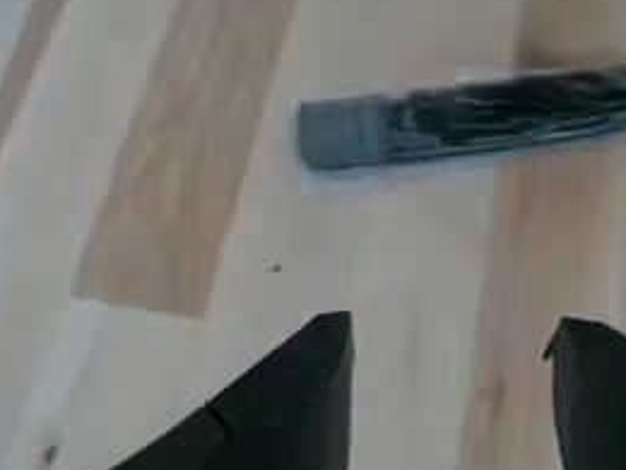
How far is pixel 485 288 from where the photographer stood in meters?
0.252

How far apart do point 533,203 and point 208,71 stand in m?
0.130

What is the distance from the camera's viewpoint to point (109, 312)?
26.2 cm

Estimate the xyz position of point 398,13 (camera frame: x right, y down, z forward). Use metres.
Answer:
(0.033, -0.086, 0.299)

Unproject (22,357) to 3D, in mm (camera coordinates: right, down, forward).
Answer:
(-92, 39, 258)

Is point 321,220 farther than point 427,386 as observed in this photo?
Yes

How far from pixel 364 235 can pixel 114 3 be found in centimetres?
14.1

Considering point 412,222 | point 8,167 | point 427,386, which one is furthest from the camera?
point 8,167

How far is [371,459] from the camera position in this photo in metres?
0.235

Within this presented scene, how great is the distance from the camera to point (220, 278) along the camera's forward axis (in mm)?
263

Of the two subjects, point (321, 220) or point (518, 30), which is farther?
point (518, 30)

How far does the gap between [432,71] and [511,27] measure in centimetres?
3.7

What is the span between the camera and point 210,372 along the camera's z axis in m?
0.251

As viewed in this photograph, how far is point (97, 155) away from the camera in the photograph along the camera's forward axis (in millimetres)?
286

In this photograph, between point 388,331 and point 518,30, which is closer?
point 388,331

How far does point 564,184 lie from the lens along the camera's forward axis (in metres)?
0.264

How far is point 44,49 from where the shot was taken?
1.009ft

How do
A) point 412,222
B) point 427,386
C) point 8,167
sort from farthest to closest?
1. point 8,167
2. point 412,222
3. point 427,386

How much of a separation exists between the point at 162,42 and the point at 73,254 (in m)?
0.089

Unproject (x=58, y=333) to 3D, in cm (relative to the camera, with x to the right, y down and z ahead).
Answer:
(-8.1, 3.2, 26.1)

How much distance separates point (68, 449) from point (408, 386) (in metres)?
0.105

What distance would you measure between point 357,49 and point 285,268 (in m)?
0.091

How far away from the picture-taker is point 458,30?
293 millimetres
